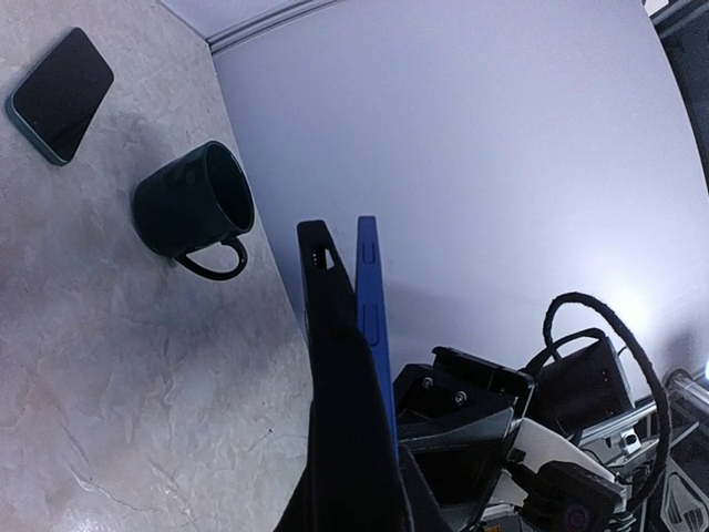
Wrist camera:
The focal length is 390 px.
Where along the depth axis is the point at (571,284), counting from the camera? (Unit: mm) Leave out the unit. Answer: 680
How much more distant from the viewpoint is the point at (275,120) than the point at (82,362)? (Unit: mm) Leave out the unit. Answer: 494
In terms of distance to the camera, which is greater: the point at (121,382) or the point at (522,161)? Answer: point at (522,161)
